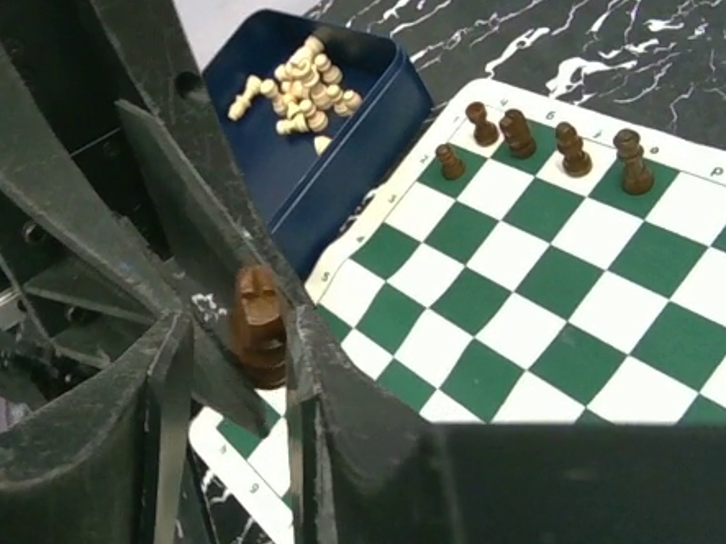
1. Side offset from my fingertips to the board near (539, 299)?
right by 16.4 centimetres
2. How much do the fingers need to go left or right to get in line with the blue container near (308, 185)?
right by 3.5 centimetres
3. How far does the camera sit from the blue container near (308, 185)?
48.6 centimetres
